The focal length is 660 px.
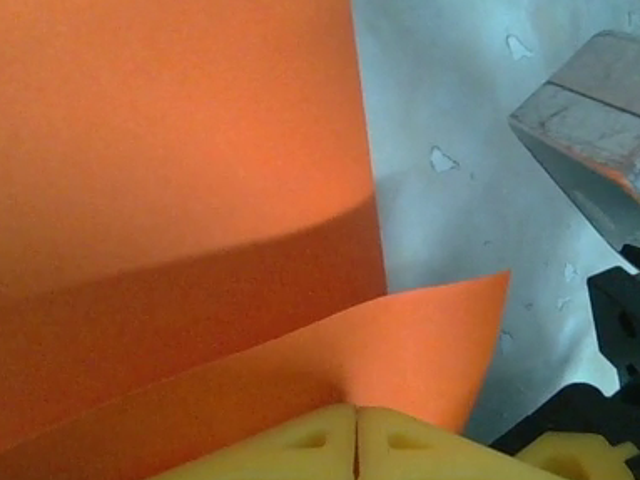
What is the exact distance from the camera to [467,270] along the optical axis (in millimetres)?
153

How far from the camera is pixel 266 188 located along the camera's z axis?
0.104m

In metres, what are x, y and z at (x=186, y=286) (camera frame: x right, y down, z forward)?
(-0.018, 0.006, 0.093)

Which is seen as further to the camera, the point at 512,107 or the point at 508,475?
the point at 512,107

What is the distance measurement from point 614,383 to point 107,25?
8.50 inches

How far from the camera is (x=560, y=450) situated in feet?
0.414

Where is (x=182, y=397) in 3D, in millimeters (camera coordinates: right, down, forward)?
(-16, 18, 78)

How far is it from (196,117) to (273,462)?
47mm

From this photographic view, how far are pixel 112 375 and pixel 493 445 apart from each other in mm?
86

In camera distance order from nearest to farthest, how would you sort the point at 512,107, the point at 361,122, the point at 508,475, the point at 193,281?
the point at 508,475, the point at 193,281, the point at 361,122, the point at 512,107

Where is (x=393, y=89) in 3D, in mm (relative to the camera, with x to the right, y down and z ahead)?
(15, -30, 130)

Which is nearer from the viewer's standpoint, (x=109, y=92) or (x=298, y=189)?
(x=109, y=92)

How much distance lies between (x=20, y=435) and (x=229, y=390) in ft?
0.077

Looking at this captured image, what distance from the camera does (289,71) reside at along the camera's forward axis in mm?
107

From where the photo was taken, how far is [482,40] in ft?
0.519

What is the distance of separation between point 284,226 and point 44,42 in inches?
1.79

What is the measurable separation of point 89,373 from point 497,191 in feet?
0.372

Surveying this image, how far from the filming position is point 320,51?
0.113 metres

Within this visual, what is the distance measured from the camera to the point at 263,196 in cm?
10.4

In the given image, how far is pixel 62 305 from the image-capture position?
7.9 centimetres

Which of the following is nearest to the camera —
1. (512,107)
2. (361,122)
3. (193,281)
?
(193,281)

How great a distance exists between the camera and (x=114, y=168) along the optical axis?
84 millimetres

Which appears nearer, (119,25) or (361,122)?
(119,25)
